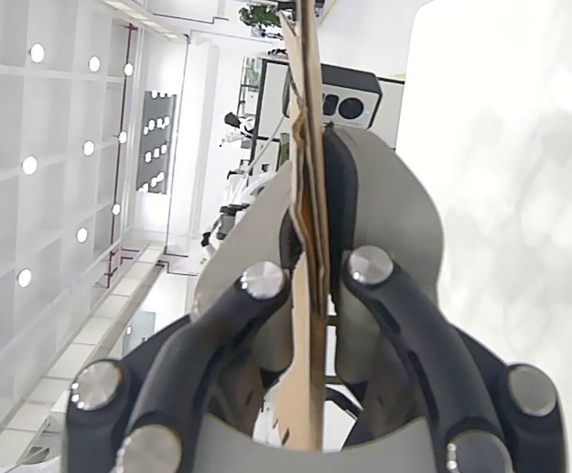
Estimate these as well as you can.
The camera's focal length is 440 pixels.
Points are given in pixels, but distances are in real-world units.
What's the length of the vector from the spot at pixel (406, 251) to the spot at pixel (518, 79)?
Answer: About 345 millimeters.
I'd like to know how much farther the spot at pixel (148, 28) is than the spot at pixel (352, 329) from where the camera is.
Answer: About 6689 millimeters.
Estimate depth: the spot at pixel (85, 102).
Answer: About 6458 millimeters.
